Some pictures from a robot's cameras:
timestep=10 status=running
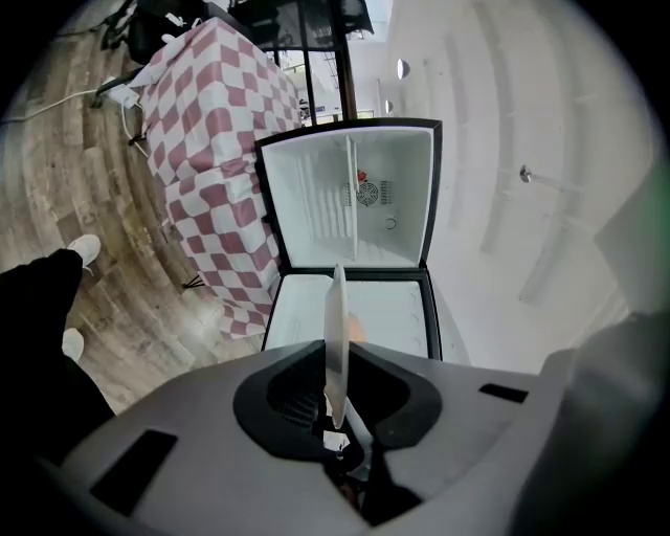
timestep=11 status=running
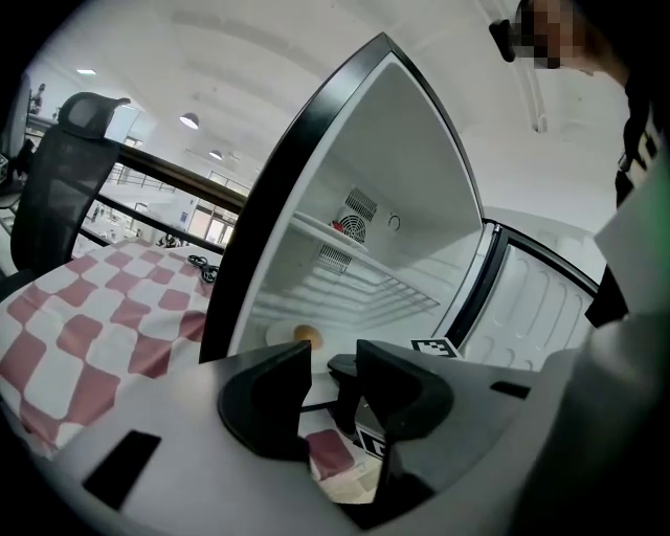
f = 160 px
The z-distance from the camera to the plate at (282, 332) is 30 centimetres.
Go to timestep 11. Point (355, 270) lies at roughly 40 centimetres from the camera.
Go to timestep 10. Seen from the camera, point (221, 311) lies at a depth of 102 centimetres.
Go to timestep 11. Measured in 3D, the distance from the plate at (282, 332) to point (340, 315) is 18 centimetres.
